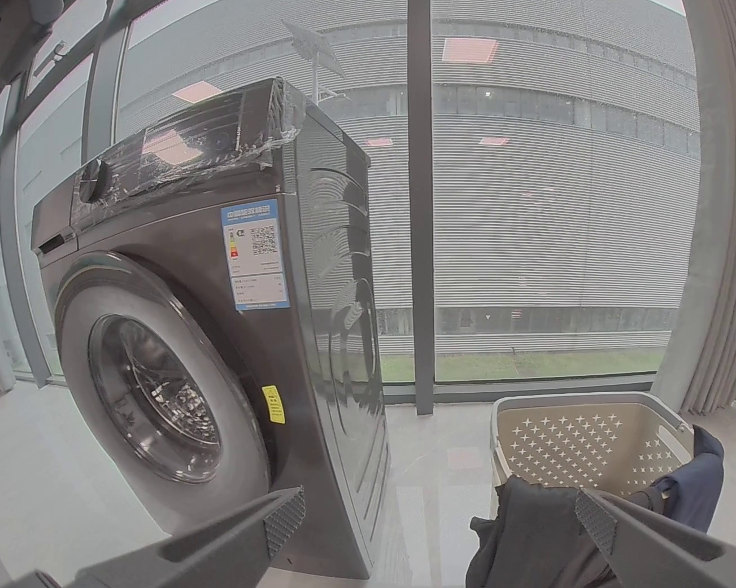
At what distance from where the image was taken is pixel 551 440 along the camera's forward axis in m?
0.48

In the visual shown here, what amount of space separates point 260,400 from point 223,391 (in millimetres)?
53

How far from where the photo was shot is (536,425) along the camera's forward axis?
483 millimetres

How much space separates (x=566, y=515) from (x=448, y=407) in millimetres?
830

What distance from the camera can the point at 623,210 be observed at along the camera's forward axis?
0.84m

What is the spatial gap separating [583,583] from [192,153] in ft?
2.70

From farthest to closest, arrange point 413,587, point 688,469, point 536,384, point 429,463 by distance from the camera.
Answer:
point 536,384 > point 429,463 > point 413,587 > point 688,469

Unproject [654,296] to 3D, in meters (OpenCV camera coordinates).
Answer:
(1.176, -0.041, 0.873)

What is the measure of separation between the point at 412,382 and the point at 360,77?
1144 mm

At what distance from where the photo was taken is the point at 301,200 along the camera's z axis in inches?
12.51

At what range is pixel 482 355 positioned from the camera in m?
1.09

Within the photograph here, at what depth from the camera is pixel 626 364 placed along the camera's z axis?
37.71 inches

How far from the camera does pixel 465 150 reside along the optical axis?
0.94 m

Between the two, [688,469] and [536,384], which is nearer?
[688,469]

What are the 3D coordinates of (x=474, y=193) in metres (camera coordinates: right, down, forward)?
(0.351, -0.357, 0.964)

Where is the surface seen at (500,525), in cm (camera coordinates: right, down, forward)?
(15.9, 29.8, 27.9)

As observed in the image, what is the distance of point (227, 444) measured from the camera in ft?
1.13

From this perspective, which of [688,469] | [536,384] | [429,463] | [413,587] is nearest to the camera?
[688,469]

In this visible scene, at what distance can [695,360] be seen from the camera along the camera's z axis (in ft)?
2.03

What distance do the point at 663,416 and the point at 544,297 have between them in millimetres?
686

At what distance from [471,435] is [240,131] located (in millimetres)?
972

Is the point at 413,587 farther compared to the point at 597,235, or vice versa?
the point at 597,235

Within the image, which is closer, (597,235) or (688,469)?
(688,469)
